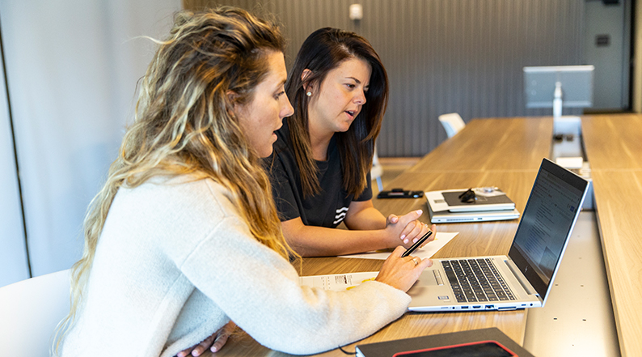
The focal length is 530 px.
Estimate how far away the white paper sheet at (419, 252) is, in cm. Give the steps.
Endpoints: (348, 258), (458, 232)
True size ≈ 32.3 cm
Size in pixels = √((458 - 348)² + (258 - 232)²) = 113 px
Depth = focal length × true size / size in pixels = 530 × 32.3 / 113 = 151.5 cm
